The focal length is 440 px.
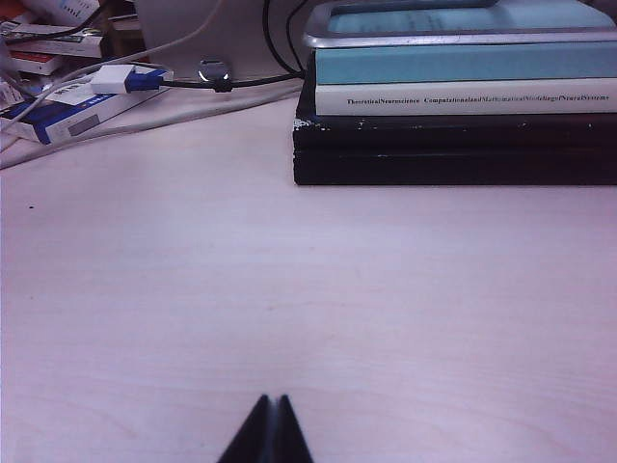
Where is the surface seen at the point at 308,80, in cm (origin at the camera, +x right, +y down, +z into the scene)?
(-0.6, -14.9, 43.7)

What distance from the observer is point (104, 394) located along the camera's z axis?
230 mm

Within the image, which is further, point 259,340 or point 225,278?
point 225,278

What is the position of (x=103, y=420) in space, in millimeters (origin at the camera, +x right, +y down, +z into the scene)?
(-104, 94, 218)

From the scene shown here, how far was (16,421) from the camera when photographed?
0.219m

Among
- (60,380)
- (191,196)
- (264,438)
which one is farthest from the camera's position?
(191,196)

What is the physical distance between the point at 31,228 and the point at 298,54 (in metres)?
0.371

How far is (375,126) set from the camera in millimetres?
359

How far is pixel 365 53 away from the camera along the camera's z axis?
357mm

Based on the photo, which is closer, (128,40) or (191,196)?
(191,196)

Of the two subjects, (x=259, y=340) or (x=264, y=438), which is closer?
(x=264, y=438)

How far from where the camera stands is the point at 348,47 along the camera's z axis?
1.193 feet

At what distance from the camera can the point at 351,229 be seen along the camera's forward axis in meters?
0.329

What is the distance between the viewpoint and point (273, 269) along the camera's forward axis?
29.8cm

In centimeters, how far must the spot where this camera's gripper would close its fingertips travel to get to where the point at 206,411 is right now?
14.1

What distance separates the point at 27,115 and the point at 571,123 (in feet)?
1.765

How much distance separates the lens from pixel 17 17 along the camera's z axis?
2.113 feet

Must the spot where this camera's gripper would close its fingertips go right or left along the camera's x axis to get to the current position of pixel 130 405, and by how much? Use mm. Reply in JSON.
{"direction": "left", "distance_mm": 84}

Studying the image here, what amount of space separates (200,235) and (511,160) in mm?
254

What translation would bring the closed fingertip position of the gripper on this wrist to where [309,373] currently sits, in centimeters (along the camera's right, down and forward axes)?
(0.7, 3.9, 13.7)

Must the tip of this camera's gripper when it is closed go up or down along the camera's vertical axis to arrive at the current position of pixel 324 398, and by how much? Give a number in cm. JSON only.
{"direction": "down", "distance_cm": 4.8}

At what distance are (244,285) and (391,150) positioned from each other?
16.9cm

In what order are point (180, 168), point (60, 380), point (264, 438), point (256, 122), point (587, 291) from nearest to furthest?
point (264, 438), point (60, 380), point (587, 291), point (180, 168), point (256, 122)

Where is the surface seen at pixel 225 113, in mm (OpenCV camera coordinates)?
(-105, -138, 518)

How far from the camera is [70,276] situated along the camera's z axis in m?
0.304

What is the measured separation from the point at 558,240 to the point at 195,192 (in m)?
0.287

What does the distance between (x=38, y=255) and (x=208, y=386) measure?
0.187 m
